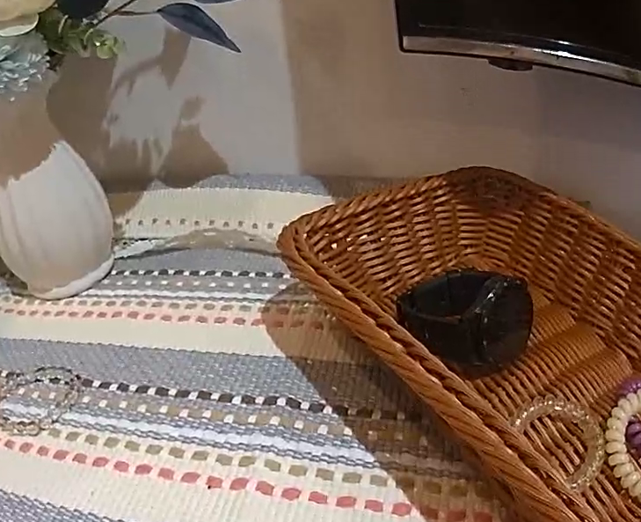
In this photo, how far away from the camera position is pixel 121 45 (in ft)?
1.39

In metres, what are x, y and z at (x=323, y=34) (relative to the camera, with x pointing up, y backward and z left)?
(0.176, -0.398, -0.011)

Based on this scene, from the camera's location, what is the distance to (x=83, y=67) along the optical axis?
0.44 metres

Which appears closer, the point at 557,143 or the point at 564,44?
the point at 564,44

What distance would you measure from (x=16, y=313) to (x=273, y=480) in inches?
10.44

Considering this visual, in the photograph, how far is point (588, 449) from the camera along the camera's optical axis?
218 millimetres

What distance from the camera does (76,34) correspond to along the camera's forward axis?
0.31 meters

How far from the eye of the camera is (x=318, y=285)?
26.1 centimetres

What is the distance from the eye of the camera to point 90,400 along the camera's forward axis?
0.29 meters

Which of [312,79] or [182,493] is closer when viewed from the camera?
[182,493]

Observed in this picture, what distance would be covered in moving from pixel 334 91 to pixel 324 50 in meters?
0.04

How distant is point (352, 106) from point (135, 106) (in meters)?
0.19

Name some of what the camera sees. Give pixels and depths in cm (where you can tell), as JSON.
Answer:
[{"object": "white ribbed vase", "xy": [48, 221], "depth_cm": 34.9}, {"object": "black watch", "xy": [466, 318], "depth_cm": 25.3}, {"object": "clear hair coil", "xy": [563, 437]}, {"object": "striped woven cloth", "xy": [286, 459], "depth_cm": 24.9}]

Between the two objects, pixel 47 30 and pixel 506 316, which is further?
pixel 47 30

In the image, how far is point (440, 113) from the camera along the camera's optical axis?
0.41 metres

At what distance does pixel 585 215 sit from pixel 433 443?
18.1 cm

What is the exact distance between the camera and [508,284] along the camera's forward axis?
0.848 ft

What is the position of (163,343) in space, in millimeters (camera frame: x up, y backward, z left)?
(-52, -333, 99)
